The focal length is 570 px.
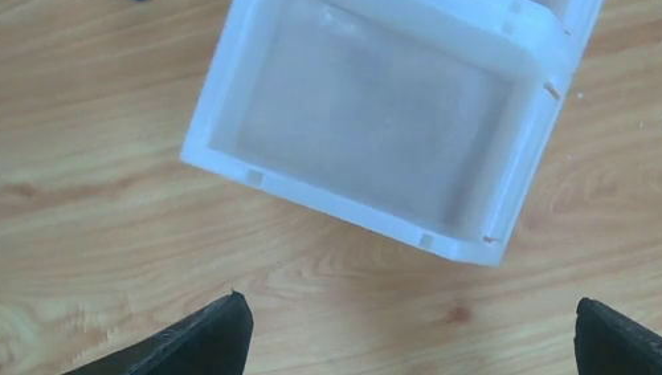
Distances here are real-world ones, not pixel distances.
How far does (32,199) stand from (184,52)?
0.404 ft

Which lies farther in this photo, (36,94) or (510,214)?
(36,94)

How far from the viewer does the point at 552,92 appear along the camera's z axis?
314 mm

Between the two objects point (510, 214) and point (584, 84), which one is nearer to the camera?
point (510, 214)

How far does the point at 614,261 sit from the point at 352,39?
225 mm

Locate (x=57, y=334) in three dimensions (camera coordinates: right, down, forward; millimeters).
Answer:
(-164, 90, 365)

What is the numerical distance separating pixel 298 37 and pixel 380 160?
0.086 metres

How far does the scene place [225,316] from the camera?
0.435ft

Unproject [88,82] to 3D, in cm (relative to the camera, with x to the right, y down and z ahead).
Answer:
(-13.6, -5.8, 35.6)

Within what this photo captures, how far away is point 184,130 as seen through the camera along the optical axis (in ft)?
1.172

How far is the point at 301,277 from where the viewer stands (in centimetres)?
36.3

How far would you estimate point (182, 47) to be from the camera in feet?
1.163

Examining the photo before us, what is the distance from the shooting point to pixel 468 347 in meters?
0.366

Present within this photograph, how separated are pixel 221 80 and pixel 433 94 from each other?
134 mm

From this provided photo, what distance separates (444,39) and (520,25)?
5.3 centimetres

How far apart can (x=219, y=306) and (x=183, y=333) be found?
2.0 cm

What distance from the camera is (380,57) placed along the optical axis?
352mm

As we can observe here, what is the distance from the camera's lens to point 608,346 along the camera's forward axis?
0.113m

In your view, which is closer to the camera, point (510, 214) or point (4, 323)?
point (510, 214)

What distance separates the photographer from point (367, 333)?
36.5 cm

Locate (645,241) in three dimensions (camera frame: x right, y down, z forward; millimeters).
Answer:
(214, 36, 362)
